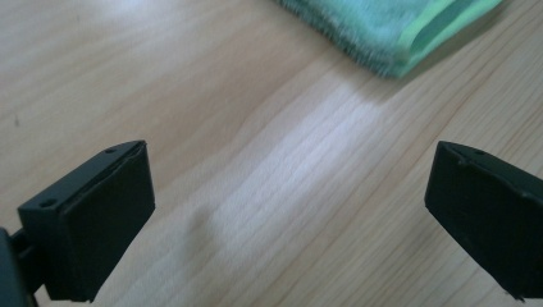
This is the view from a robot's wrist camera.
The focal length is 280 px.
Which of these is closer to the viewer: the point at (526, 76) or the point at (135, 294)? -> the point at (135, 294)
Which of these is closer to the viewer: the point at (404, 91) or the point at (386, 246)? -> the point at (386, 246)
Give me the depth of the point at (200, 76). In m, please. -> 0.155 m
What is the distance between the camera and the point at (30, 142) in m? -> 0.141 m
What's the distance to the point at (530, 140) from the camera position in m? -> 0.133 m
